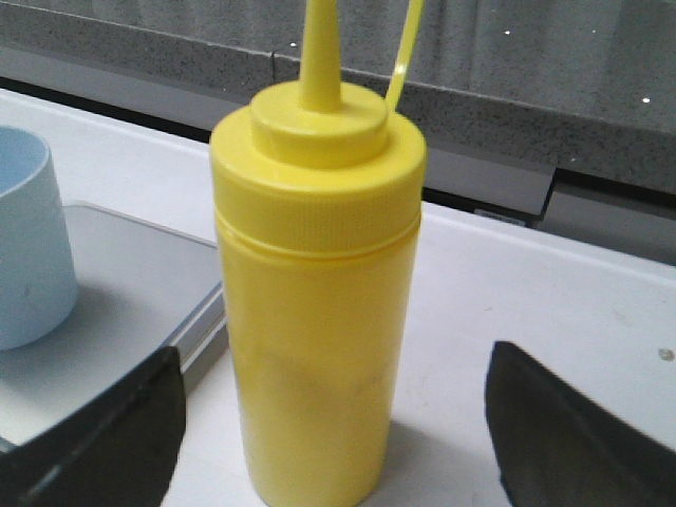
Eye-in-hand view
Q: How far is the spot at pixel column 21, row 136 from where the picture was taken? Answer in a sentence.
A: It's 23.7 centimeters away.
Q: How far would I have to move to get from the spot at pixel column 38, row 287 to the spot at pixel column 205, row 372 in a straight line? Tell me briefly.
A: Roughly 9.3 centimeters.
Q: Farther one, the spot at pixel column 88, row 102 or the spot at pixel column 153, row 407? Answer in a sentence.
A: That would be the spot at pixel column 88, row 102.
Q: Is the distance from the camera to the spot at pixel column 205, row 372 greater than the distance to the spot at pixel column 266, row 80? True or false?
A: false
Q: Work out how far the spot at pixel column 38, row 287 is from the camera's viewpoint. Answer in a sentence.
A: I'd estimate 22.4 centimeters.
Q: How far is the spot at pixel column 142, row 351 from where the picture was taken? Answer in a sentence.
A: I'd say 24.4 centimeters.
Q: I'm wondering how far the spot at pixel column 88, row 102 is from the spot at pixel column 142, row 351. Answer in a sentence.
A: That's roughly 38.9 centimeters.
